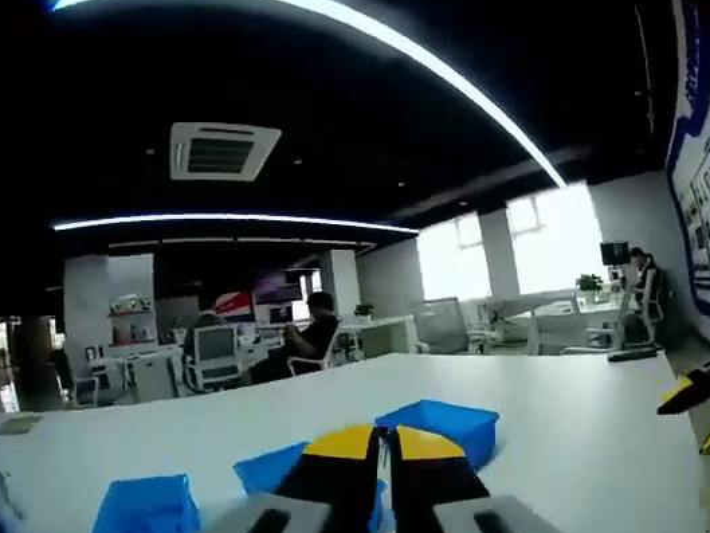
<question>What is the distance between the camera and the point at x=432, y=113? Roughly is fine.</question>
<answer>~2.3 metres.</answer>
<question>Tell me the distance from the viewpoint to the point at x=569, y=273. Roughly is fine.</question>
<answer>~3.5 metres.</answer>
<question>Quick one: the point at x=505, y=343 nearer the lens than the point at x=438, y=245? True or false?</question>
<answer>True.</answer>
